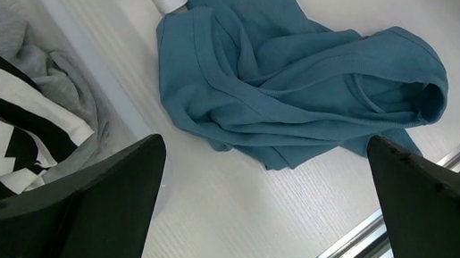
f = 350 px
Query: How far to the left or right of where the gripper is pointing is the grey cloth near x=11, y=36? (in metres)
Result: left by 0.220
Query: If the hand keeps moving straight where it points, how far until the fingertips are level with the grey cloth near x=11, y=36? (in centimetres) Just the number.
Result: 14.6
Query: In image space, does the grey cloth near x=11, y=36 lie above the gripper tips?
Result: yes
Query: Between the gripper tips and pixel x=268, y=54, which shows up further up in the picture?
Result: pixel x=268, y=54
